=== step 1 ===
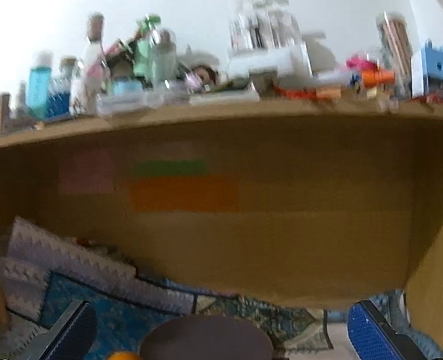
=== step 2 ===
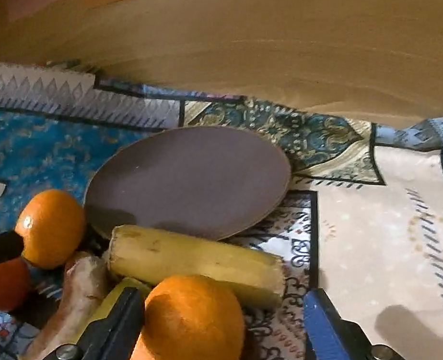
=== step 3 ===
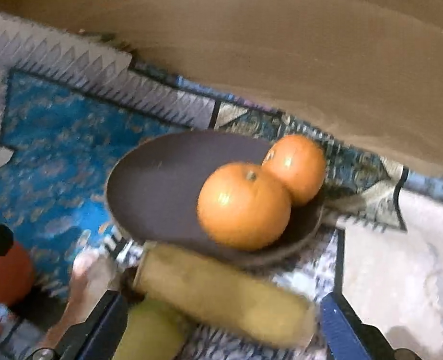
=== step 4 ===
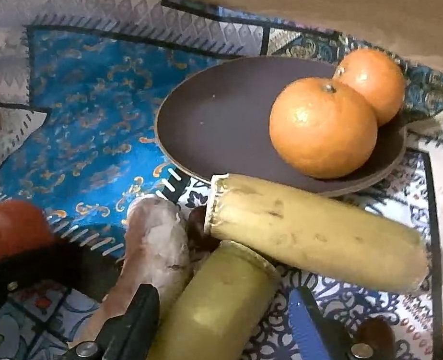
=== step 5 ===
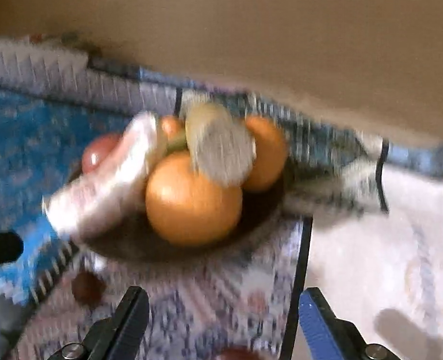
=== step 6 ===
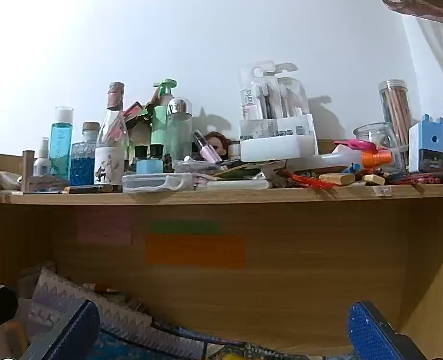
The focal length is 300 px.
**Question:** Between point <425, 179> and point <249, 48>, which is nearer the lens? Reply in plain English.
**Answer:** Point <425, 179> is nearer the lens.

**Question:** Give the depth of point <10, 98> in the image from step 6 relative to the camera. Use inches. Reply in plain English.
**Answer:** The depth is 28.6 in.

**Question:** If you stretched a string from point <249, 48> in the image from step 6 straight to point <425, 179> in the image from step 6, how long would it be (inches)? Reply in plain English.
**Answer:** About 17.2 in apart.

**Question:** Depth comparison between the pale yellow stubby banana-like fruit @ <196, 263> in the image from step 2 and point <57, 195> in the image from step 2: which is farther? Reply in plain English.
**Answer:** Point <57, 195> in the image from step 2 is deeper.

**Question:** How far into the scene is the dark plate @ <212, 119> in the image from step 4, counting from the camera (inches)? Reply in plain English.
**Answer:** I'd estimate 9.7 in.

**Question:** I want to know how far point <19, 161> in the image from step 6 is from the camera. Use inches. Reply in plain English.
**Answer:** It's about 20.9 in away.

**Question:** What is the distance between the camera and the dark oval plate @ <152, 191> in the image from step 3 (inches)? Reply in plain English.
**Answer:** 10.7 in from the camera.

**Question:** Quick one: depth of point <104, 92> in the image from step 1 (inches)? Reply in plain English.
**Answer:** Maybe 14.6 in.

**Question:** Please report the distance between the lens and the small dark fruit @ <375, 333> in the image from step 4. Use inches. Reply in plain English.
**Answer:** Maybe 4.0 in.

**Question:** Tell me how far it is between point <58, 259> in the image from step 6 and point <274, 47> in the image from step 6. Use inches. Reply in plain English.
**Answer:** 27.4 in or so.

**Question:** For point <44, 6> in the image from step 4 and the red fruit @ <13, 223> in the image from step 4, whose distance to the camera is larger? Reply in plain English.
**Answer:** Point <44, 6> in the image from step 4, it's more distant.

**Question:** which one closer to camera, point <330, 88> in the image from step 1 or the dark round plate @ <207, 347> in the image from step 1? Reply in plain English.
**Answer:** Point <330, 88> in the image from step 1, it seems.

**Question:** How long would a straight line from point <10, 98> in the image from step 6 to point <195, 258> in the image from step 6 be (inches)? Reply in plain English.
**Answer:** 29.7 in

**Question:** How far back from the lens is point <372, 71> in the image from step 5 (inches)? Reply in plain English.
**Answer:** About 10.5 in from the camera.

